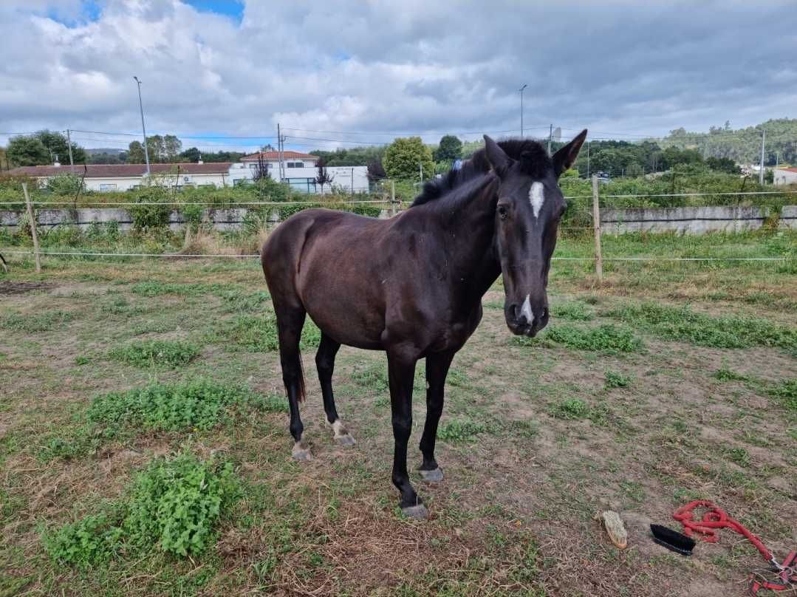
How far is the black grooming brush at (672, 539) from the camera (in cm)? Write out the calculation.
Edge pixels: (649, 526), (695, 545)
Physical span across the view ~ 26.7 cm
Span in pixels = sqrt((695 - 649)**2 + (545 - 526)**2) = 50 px
Focal length ~ 450 px
Distance from the camera = focal length * physical span / span in pixels = 450 * 26.7 / 50 = 240.3 cm
